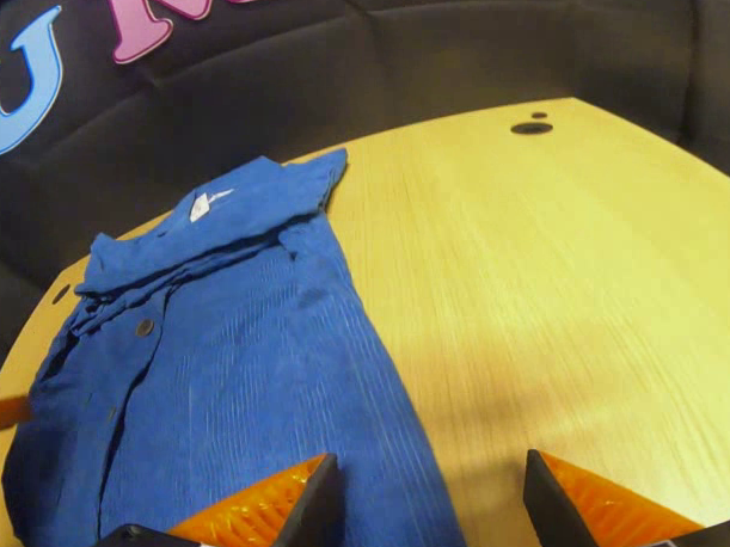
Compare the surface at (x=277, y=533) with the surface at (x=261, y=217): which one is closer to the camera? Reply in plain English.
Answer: The surface at (x=277, y=533) and the surface at (x=261, y=217) differ in depth, and the closer of them is the surface at (x=277, y=533).
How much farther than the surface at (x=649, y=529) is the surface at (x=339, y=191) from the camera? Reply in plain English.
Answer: Behind the surface at (x=649, y=529), at a greater camera distance, sits the surface at (x=339, y=191), by 37.4 centimeters.
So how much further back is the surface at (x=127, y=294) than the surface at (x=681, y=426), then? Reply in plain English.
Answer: With the surface at (x=681, y=426) set to zero depth, the surface at (x=127, y=294) sits at 26.5 centimeters.
